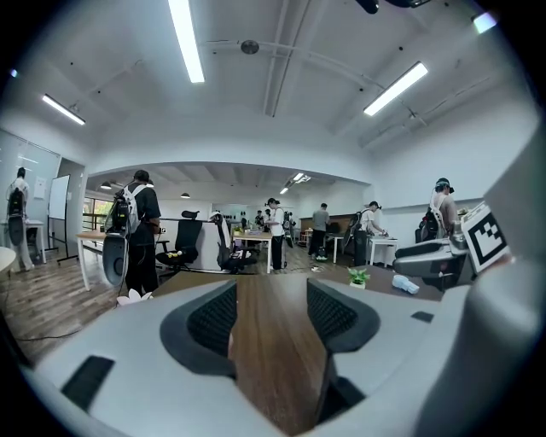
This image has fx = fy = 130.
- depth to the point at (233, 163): 7.6 feet
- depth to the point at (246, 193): 16.1 feet
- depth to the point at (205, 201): 15.2 feet
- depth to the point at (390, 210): 8.1 feet
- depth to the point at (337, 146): 8.7 feet
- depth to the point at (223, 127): 7.4 feet
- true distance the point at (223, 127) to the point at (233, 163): 2.8 feet
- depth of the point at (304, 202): 17.0 feet
